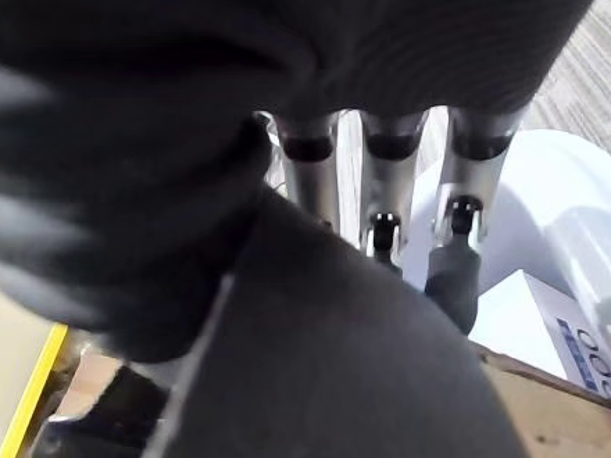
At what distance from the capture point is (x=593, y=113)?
71.5 centimetres

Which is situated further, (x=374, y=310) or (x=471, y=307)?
(x=471, y=307)

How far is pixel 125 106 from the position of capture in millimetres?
52

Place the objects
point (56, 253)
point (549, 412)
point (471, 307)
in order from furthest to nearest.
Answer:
point (471, 307), point (549, 412), point (56, 253)

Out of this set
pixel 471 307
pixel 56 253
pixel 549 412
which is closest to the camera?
pixel 56 253

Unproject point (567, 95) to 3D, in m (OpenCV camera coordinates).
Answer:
(0.444, -0.224, 0.766)

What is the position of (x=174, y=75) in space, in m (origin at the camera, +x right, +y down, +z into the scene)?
(-0.015, -0.017, 0.054)

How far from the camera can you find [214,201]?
6.6 centimetres

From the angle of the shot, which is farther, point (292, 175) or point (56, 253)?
point (292, 175)

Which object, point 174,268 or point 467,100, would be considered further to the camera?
point 467,100

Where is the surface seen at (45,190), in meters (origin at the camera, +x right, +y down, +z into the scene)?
(-0.031, -0.004, 0.055)

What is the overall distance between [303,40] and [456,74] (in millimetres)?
35

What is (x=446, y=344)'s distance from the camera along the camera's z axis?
0.08 metres

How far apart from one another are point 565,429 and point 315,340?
60mm

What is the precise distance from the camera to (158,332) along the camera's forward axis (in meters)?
0.07

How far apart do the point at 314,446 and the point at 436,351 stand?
30 mm

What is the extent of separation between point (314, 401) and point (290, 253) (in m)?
0.03

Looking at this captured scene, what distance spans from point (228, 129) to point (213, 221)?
0.01m

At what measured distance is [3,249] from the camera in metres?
0.06

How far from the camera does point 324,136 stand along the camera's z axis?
117 mm

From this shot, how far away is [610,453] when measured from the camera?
83 millimetres

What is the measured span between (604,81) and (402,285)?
821 mm

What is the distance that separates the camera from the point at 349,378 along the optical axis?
0.07 metres
